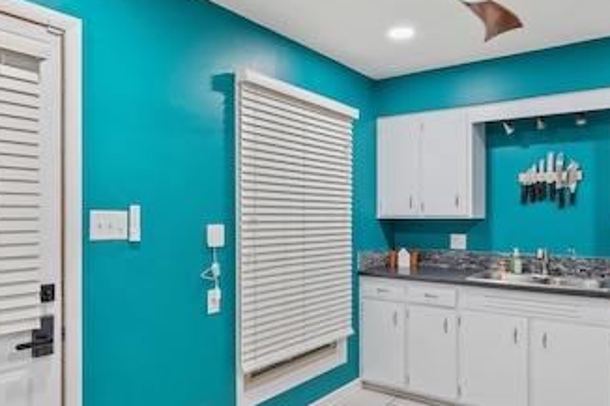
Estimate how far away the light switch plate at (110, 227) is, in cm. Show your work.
Edges: (88, 225), (127, 225)
Real size ≈ 17.5 cm
Size in pixels = 127 - 88 = 39 px
Focal length ≈ 470 px
Distance from the camera = focal length · real size / size in pixels = 470 · 17.5 / 39 = 210.9 cm
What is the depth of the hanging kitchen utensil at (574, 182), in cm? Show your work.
Edges: (573, 160), (573, 205)
Real size ≈ 34.0 cm
Size in pixels = 205 - 160 = 45 px
Distance from the camera = focal length · real size / size in pixels = 470 · 34.0 / 45 = 355.1 cm
